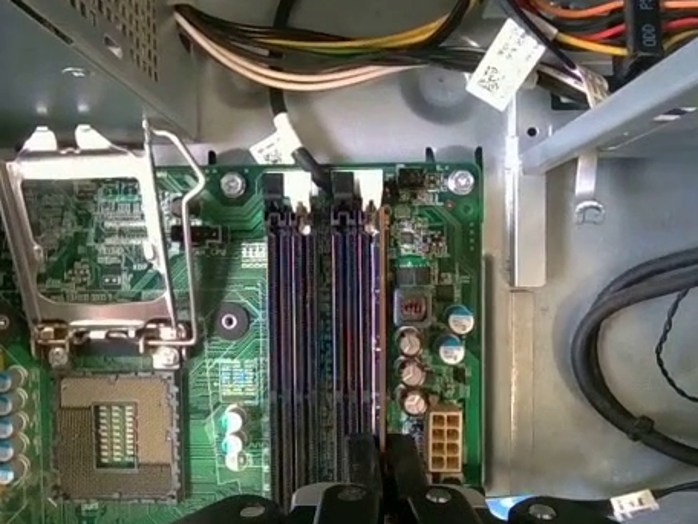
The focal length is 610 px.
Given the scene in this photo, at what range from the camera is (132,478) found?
0.19m

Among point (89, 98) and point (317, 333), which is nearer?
point (89, 98)

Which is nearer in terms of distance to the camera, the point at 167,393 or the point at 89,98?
the point at 89,98

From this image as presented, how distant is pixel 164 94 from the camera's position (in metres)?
0.17

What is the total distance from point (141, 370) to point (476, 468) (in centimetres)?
11.3

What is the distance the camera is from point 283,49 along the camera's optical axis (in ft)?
0.62

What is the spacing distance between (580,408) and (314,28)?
0.16 m

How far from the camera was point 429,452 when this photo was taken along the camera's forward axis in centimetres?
18.1

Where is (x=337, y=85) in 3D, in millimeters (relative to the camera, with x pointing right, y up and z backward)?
(-4, 57, -198)

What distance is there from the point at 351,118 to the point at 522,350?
0.319ft

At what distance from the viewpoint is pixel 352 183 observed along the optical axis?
176 mm

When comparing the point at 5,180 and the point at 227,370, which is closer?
the point at 5,180

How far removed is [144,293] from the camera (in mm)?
192

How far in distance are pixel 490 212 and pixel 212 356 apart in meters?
0.10

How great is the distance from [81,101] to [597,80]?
134mm

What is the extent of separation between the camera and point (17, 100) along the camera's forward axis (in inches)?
5.81

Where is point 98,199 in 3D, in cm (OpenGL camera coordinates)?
(-8.1, 2.0, -19.4)

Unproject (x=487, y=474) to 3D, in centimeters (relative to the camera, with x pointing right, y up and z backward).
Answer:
(4.7, -7.2, -20.3)

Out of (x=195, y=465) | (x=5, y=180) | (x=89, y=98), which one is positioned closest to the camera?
(x=89, y=98)

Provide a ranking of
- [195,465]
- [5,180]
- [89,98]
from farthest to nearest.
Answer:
[195,465]
[5,180]
[89,98]

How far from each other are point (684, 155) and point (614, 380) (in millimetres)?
77

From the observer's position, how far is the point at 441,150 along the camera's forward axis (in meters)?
0.20

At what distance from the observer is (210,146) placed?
203mm
